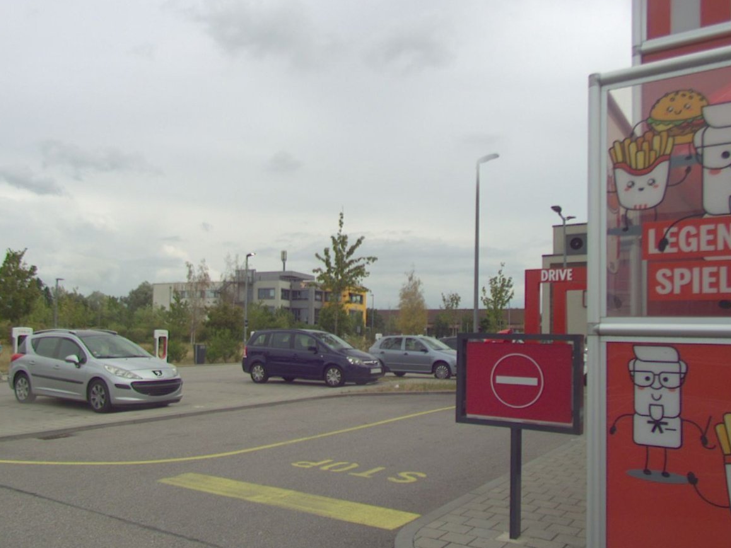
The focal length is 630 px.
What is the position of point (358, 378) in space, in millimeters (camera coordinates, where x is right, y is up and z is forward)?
(-213, -2797, 17219)

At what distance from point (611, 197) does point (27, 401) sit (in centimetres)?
1245

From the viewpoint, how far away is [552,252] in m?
47.4

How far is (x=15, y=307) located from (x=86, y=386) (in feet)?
79.2

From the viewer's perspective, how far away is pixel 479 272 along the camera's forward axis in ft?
54.9

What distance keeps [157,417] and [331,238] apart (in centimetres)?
1184

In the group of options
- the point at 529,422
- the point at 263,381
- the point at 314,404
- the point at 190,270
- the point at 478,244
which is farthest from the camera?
the point at 190,270

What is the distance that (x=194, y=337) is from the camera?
61.4 m

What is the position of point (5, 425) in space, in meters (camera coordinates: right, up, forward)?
(-5.89, -2.40, 9.71)

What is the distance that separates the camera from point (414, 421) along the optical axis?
10.5 meters

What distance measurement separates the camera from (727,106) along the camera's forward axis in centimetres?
299

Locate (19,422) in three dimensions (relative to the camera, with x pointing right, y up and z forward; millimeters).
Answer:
(-5776, -2405, 9913)

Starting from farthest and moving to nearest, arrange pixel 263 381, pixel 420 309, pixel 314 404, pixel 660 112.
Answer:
pixel 420 309
pixel 263 381
pixel 314 404
pixel 660 112

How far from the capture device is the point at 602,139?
321 cm

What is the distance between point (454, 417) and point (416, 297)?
6336 centimetres

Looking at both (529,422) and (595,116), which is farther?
(529,422)

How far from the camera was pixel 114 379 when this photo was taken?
36.0 feet

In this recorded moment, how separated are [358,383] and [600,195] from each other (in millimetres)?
14498

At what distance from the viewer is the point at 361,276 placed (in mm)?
21356

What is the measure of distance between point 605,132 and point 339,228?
18.9 meters

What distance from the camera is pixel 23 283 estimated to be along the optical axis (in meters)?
32.5

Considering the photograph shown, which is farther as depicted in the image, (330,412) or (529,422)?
(330,412)

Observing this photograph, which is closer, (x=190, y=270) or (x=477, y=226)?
(x=477, y=226)
